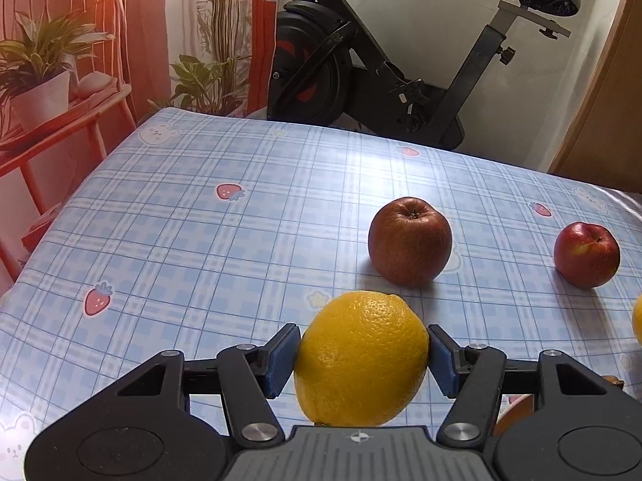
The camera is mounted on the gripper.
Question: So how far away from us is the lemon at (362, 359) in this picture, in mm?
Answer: 105 millimetres.

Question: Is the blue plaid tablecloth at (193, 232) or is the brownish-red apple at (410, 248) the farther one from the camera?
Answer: The blue plaid tablecloth, it's more distant.

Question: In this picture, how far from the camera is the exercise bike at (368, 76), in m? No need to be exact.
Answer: That's 1.01 metres.

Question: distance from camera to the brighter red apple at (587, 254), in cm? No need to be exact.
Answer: Somewhere near 27 centimetres.

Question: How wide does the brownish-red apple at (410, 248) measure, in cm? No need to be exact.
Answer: I'd put it at 7 centimetres.

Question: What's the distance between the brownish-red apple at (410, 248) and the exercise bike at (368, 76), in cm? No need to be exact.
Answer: I'd say 95 centimetres.

